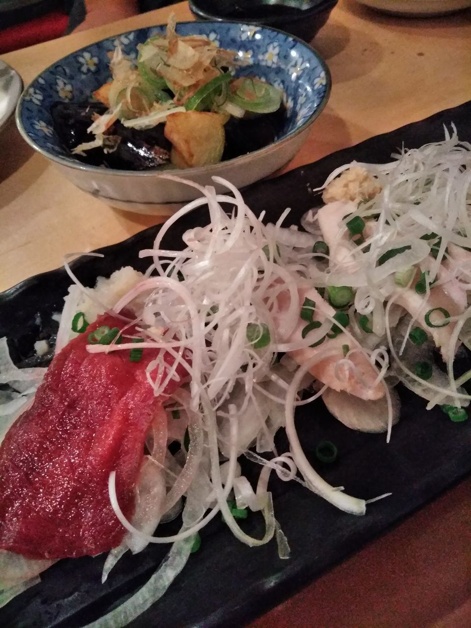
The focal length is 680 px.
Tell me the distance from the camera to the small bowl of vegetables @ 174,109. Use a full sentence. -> The estimated depth of the small bowl of vegetables @ 174,109 from the camera is 0.301 m.
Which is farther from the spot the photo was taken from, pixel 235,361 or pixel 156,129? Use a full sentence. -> Of pixel 235,361 and pixel 156,129, the camera is farther from pixel 156,129.
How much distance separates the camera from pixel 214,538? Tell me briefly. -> The camera's distance to pixel 214,538 comes out to 0.230 m.
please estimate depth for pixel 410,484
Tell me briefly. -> The camera sees pixel 410,484 at a depth of 0.232 m.
